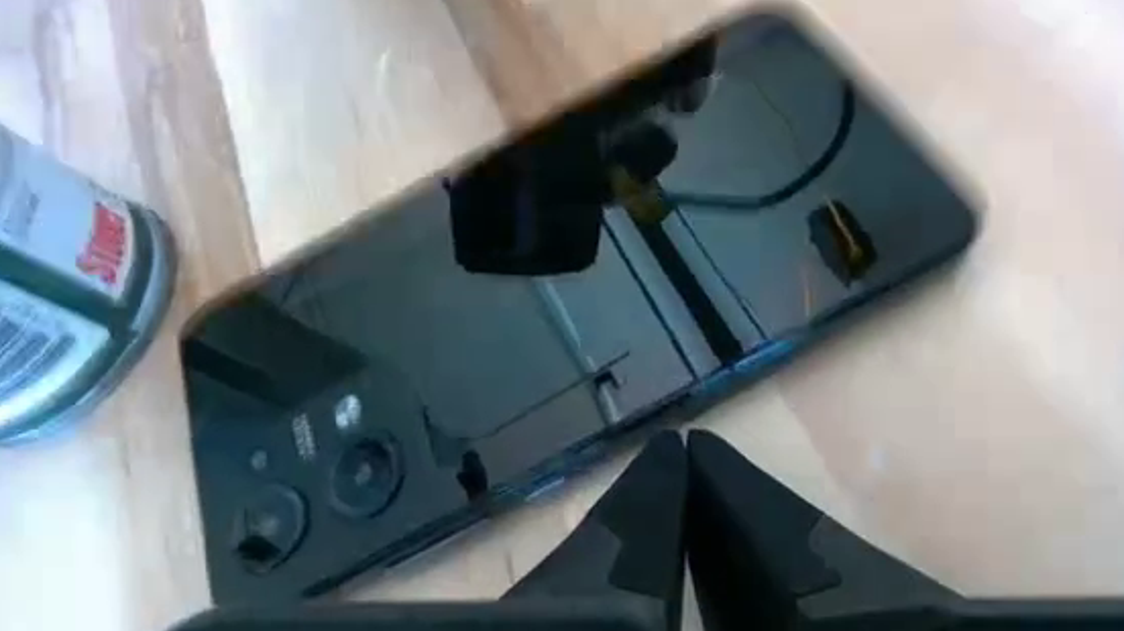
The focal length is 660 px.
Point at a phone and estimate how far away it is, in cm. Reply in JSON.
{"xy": [595, 277], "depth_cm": 12.5}
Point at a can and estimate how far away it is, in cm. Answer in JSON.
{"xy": [74, 247], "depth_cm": 14.0}
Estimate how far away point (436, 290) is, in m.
0.13
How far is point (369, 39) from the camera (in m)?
0.18
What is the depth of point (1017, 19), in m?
0.13
